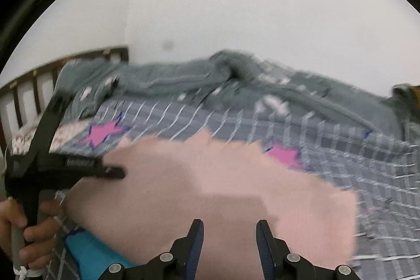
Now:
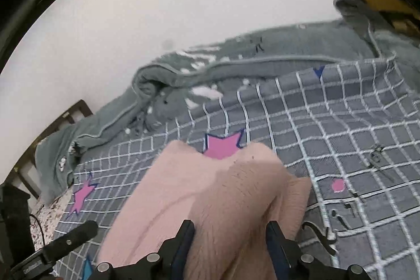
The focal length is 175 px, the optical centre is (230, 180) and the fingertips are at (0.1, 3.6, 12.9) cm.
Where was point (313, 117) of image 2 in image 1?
[351, 163]
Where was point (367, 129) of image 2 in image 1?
[384, 186]
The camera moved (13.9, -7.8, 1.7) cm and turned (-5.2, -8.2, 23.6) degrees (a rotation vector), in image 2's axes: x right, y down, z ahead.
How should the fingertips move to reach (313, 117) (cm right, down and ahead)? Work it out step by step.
Same point in image 1: (351, 163)
Lens distortion: too large to triangulate
Depth ≈ 27.8 cm
Right of the camera ≈ 15.0 cm
Down from the camera ≈ -11.4 cm
From the fingertips = (right, down, depth) − fingertips = (15.0, -11.4, 27.8) − (0.1, 3.6, 12.9) = (14.9, -15.0, 14.9) cm
Between the fingers? no
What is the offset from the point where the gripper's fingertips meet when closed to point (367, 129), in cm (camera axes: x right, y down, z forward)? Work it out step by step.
Same point in image 1: (384, 186)
Lens distortion: too large to triangulate
Depth ≈ 20.7 cm
Right of the camera ≈ 22.0 cm
Down from the camera ≈ -8.1 cm
From the fingertips = (right, down, depth) − fingertips = (22.0, -8.1, 20.7) − (0.1, 3.6, 12.9) = (21.9, -11.7, 7.8) cm
Between the fingers? no
